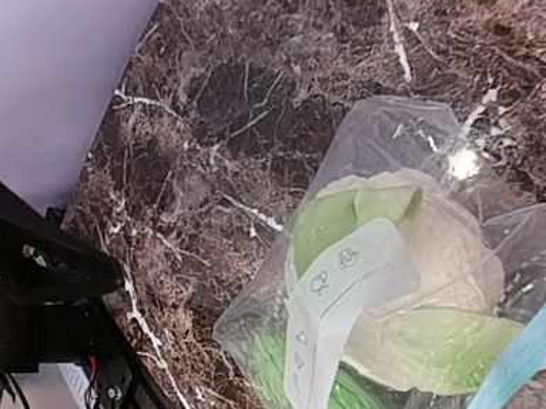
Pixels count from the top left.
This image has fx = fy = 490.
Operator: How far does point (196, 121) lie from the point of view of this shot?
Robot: Point (196, 121) sits 44.0 centimetres from the camera.
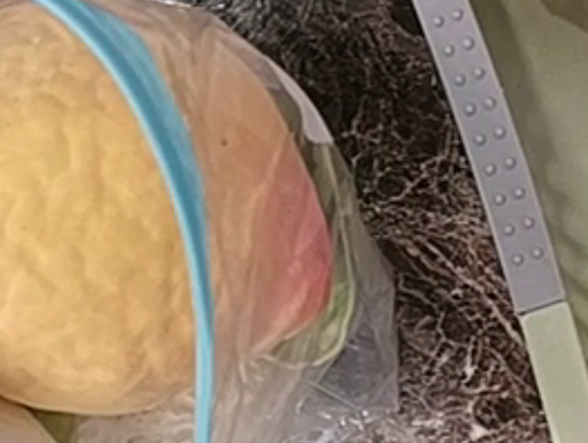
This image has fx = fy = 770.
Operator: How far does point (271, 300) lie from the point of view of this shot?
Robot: Point (271, 300) sits 12.1 centimetres from the camera.
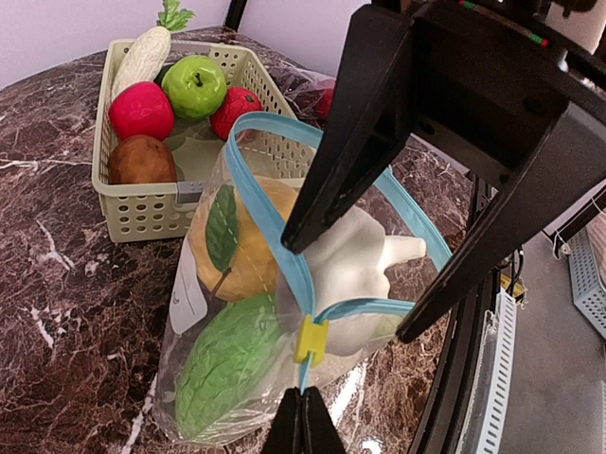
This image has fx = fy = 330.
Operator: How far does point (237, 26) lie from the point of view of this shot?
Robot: Point (237, 26) sits 76.3 centimetres from the camera.
